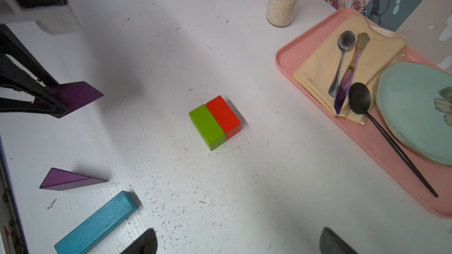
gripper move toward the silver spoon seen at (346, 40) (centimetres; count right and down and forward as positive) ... [+22.3, -10.6, +34.6]
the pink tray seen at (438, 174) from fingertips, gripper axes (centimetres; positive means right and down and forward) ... [+32.5, +8.1, +16.5]
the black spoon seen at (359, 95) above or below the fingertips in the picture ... above
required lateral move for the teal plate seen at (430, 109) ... right
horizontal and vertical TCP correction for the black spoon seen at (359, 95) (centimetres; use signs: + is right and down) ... [+21.5, -2.0]
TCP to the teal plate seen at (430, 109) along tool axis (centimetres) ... 24.6
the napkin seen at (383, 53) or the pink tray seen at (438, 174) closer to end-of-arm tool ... pink tray
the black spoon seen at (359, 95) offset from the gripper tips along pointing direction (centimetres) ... 24.6
